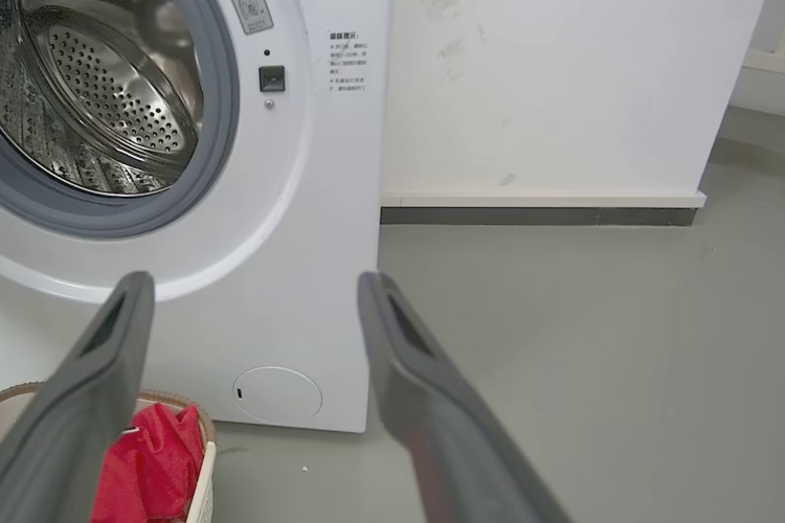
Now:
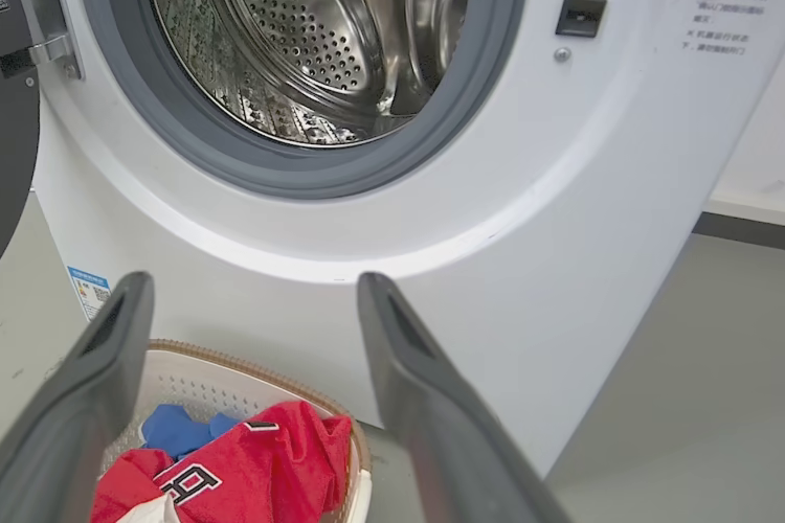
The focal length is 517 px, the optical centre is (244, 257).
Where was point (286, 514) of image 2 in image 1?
[155, 501]
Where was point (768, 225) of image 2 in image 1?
[515, 210]
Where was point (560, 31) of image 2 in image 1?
[263, 89]
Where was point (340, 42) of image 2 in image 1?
[156, 112]
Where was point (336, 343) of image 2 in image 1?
[181, 353]
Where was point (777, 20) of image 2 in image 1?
[375, 66]
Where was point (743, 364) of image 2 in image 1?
[509, 315]
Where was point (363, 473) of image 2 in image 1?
[209, 445]
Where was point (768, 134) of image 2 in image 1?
[494, 142]
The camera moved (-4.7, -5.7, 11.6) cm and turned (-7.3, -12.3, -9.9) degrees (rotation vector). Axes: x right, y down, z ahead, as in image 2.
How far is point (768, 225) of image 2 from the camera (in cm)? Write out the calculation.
In image 1: (515, 210)
Lens distortion: too large to triangulate
Estimated depth ≈ 80.3 cm
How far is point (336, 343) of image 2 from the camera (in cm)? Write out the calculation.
In image 1: (181, 353)
Lens distortion: small
Corrected for the turn = (181, 353) rotated by (7.3, 12.3, 9.9) degrees = (283, 283)
Disparity in y = 283 - 343 = -60 px
Pixels from centre = 283 - 257 = 26 px
Depth = (focal length × move down - pixels from centre × move ahead) / disparity = (517 × (-5.7) - 26 × 11.6) / (-60) = (-2946.9 - 301.6) / (-60) = -3248.5 / (-60) = 54.1 cm
